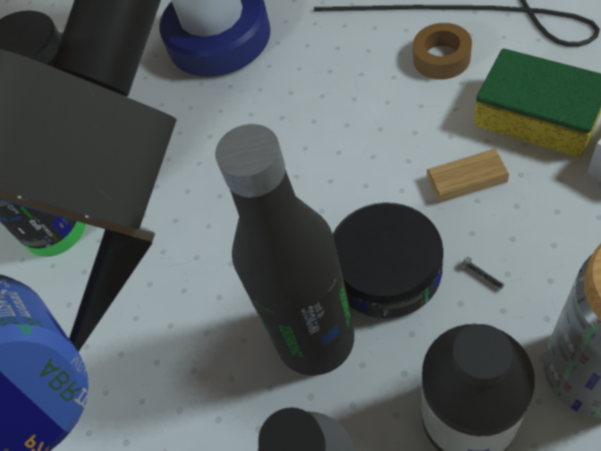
**Question:** Please estimate how far the point at 546,260 lies from the bottle located at 475,388.
**Answer:** 0.186 meters

**Question:** How far back from the lens is the bottle located at 475,388?
**Answer:** 0.358 meters

**Question:** Judge whether the block located at 467,175 lies more than 0.8 meters away from the camera. Answer yes or no.
**Answer:** No

**Question:** Depth reading at the point at 284,309?
**Answer:** 0.389 meters

**Question:** Is the point at 469,423 more remote from the camera than the point at 368,308? Answer yes or no.
**Answer:** No

